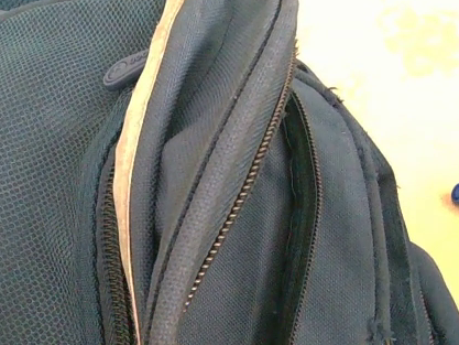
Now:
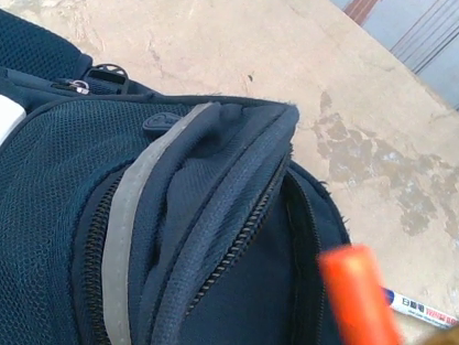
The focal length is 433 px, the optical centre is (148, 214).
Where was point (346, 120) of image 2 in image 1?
[417, 5]
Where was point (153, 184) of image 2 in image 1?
moved
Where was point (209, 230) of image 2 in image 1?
moved
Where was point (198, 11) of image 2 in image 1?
out of view
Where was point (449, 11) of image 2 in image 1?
out of view
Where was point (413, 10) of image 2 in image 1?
out of view
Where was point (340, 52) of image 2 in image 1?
out of view
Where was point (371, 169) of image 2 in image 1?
out of view
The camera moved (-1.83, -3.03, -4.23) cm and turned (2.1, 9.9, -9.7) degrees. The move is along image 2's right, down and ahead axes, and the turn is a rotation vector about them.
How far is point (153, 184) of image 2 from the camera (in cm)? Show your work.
Same point in image 1: it moved, so can't triangulate
Depth: about 10.1 cm
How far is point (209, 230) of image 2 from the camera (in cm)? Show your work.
Same point in image 1: it moved, so can't triangulate
Depth: about 8.0 cm
